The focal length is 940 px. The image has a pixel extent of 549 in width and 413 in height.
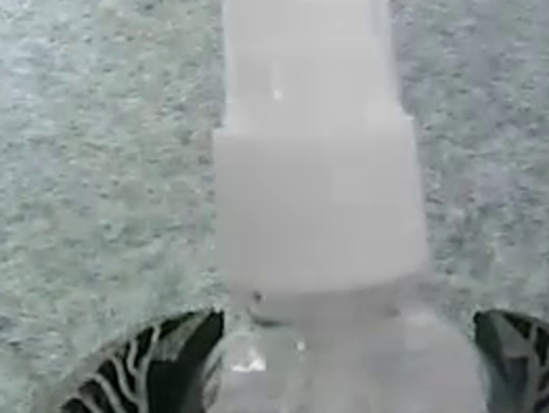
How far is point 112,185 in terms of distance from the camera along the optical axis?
0.32 metres

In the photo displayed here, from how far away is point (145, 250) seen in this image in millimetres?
299

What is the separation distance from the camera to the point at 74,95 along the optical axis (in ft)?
1.19

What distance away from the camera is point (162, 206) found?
0.31 m

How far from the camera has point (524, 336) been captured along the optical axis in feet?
0.39

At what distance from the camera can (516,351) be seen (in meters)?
0.11

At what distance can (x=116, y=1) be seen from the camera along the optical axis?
424mm

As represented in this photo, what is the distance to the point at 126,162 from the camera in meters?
0.33

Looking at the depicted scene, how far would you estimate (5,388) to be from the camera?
270 mm
